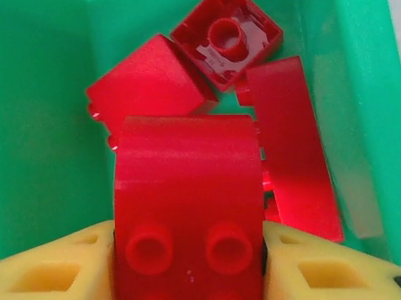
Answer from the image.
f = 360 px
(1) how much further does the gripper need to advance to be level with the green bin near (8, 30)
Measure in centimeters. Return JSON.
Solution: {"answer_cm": 4.9}
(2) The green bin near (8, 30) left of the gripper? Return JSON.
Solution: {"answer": true}
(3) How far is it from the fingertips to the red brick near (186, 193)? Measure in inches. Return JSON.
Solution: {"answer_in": 1.0}
